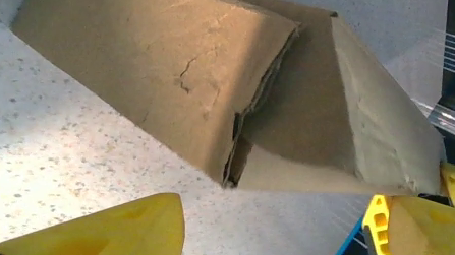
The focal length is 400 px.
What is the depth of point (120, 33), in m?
0.155
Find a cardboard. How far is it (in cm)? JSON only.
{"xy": [261, 88], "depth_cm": 11.5}
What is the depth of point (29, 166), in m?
0.237
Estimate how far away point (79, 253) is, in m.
0.072
